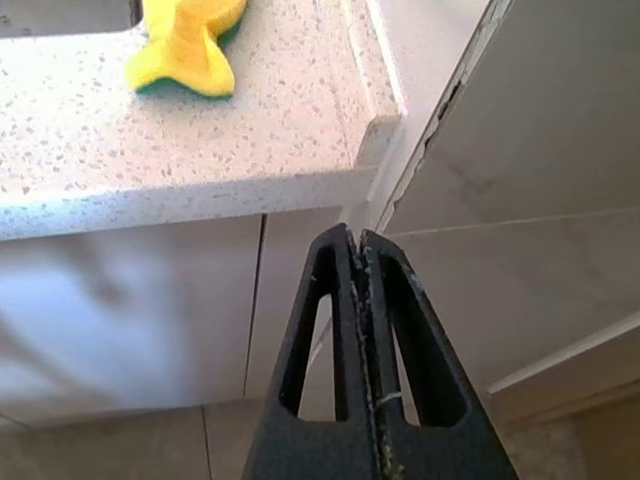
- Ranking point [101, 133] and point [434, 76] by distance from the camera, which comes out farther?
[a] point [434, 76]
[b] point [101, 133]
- [b] point [101, 133]
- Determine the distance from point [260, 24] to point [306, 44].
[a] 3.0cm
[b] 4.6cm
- [a] 3.0cm
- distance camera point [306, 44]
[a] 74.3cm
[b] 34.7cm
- [b] 34.7cm
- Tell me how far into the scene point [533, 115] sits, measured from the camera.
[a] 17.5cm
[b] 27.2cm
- [b] 27.2cm
